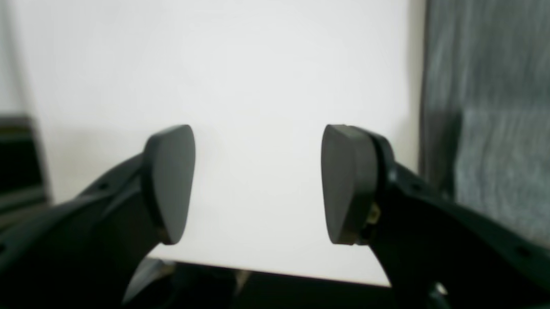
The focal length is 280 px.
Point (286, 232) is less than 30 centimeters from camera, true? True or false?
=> true
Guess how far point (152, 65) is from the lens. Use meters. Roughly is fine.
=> about 0.23 meters
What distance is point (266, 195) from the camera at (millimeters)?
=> about 212 millimeters
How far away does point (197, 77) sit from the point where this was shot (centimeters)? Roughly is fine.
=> about 22 centimeters
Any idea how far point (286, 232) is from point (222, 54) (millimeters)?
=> about 143 millimeters
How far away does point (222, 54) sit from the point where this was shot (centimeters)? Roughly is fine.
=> about 21 centimeters
